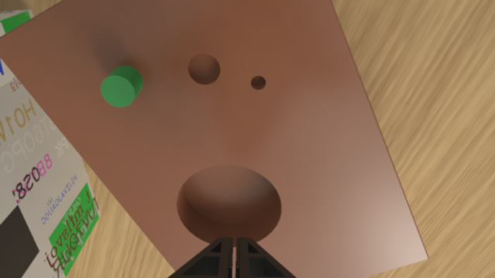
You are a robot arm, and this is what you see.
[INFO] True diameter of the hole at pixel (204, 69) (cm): 1.1 cm
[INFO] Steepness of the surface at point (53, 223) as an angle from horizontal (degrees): 90 deg
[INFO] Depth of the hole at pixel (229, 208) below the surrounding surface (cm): 1.5 cm
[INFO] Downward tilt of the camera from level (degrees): 60 deg
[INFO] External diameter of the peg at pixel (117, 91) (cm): 1.1 cm
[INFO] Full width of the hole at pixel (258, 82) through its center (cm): 0.5 cm
